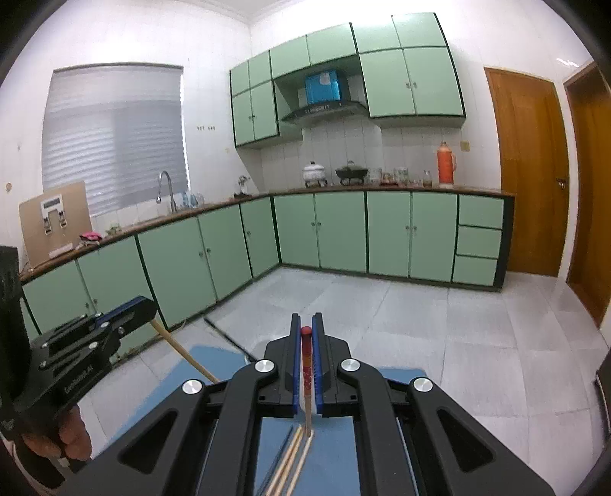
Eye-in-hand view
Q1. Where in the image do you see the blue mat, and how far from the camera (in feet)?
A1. x=214, y=363, 1.6 ft

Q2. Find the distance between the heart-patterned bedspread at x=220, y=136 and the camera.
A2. no heart-patterned bedspread in view

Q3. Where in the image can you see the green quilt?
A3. no green quilt visible

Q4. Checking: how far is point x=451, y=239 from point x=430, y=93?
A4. 3.7 ft

